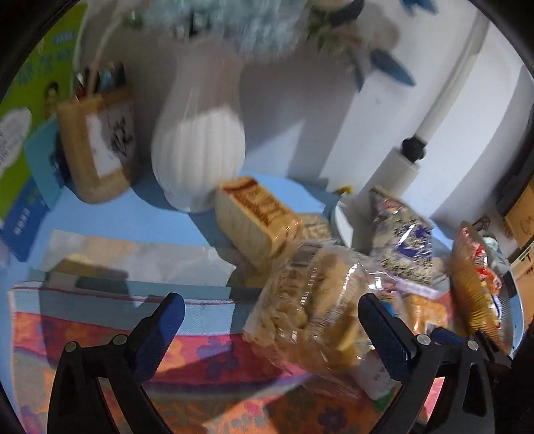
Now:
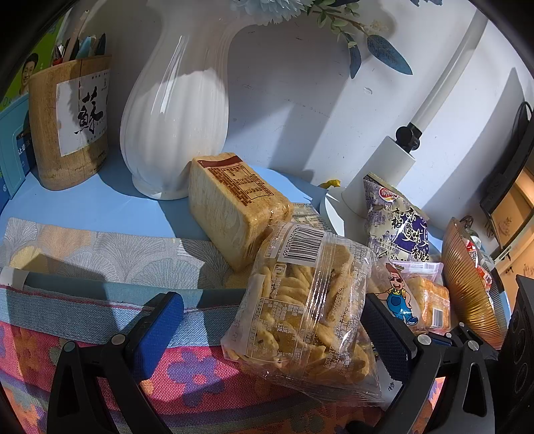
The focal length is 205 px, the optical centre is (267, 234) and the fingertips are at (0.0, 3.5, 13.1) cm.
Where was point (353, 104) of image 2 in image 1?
[361, 116]
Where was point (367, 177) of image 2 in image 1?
[372, 190]
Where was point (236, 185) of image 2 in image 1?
[257, 207]
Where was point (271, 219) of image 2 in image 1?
[288, 233]
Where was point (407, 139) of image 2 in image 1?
[411, 151]
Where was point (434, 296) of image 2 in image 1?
[428, 311]
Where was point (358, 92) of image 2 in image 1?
[366, 104]
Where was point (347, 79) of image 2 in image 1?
[354, 93]
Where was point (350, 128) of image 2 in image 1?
[360, 138]
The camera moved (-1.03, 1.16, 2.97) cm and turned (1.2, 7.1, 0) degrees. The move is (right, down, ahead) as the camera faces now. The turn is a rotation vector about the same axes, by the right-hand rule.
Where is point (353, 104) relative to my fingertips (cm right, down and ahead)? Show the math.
Same point in image 1: (361, 116)
Lens distortion: too large to triangulate
Depth: about 19.4 cm
Right of the camera: about 10.2 cm
Down from the camera: about -15.5 cm
Offset = (right, down, depth) - fingertips = (10.2, -15.5, 19.4) - (0.0, 3.5, 13.1) = (10.2, -19.0, 6.3) cm
Would the fingertips close on that exact spot? no
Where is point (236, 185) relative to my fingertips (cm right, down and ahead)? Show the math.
Same point in image 1: (257, 207)
Lens distortion: small
With the camera's turn undone = (257, 207) rotated by (-1.2, -7.1, 0) degrees = (231, 211)
Disparity in y = 211 - 185 = 26 px
Pixels from centre = 211 - 234 = -23 px
Depth = (focal length * move down - pixels from centre * move ahead) / disparity = (205 * 1.16 - (-23) * 2.97) / 26 = (237.8 - (-68.31)) / 26 = 306.11 / 26 = 11.8 cm
Right of the camera = (x - centre x) * depth / focal length = (236 - 267) * 11.8 / 205 = -1.8 cm
Down from the camera = (y - centre y) * depth / focal length = (185 - 234) * 11.8 / 205 = -2.8 cm
Offset = (right, down, depth) - fingertips = (-1.8, -2.8, 11.8) - (0.0, 3.5, 13.1) = (-1.8, -6.3, -1.3) cm
Would the fingertips close on that exact spot? no
